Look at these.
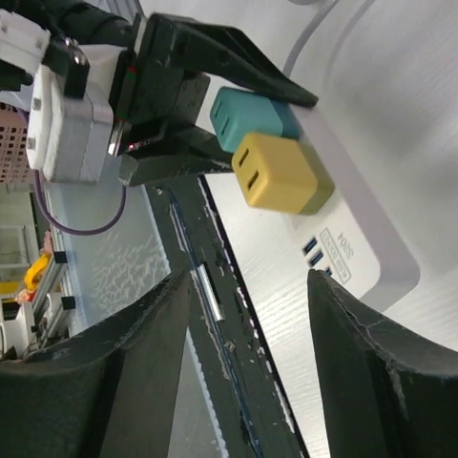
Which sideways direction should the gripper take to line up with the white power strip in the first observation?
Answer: right
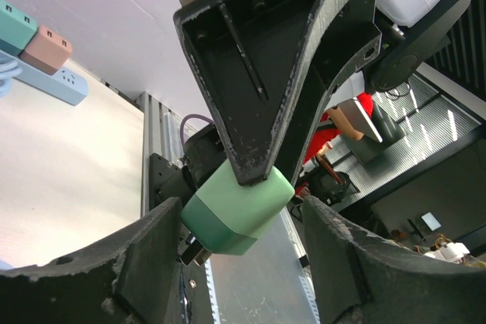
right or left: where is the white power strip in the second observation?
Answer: left
